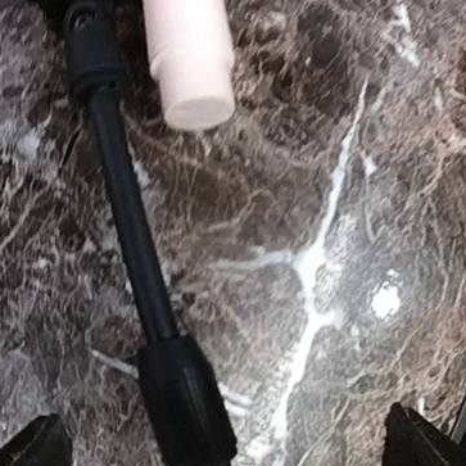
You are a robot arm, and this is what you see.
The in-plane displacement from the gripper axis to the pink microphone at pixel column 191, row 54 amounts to 1.2 centimeters left and 7.6 centimeters up.
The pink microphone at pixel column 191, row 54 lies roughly 11.9 centimeters from the fingertips.
